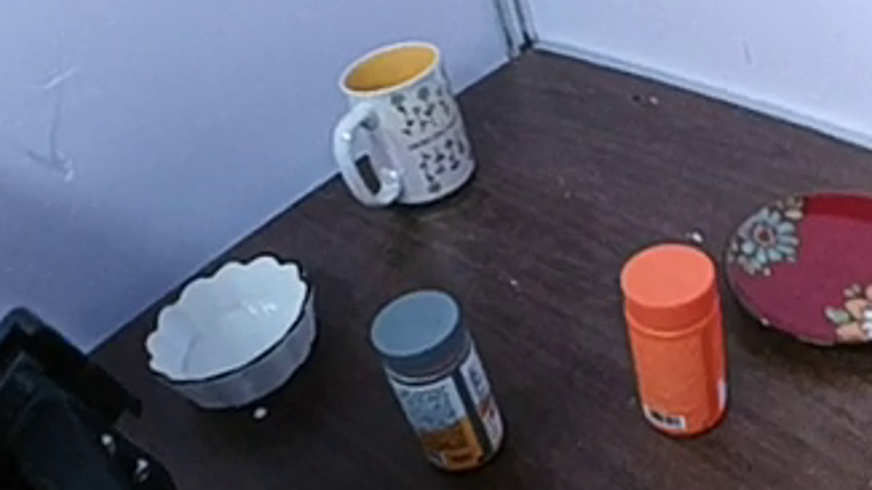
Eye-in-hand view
Suppose the picture is shown in a mirror. Does the orange bottle @ (678,346) then appear on the right?
no
Seen from the camera, which direction should I sweep my arm to get from the mug @ (402,116) over to the orange bottle @ (678,346): left or right?
right
Which is nearer to bumping into the top border of the picture: the orange bottle @ (678,346) or the mug @ (402,116)?
the mug
